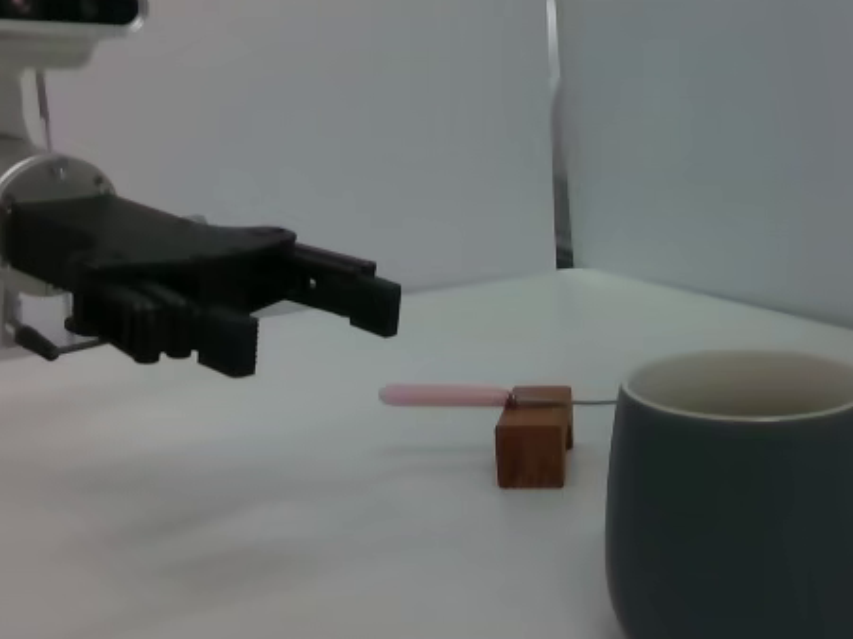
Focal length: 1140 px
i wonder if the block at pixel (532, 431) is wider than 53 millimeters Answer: no
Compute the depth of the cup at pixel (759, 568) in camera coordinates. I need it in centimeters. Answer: 32.4
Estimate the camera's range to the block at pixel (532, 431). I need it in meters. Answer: 0.511
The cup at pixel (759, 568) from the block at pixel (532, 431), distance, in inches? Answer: 7.8
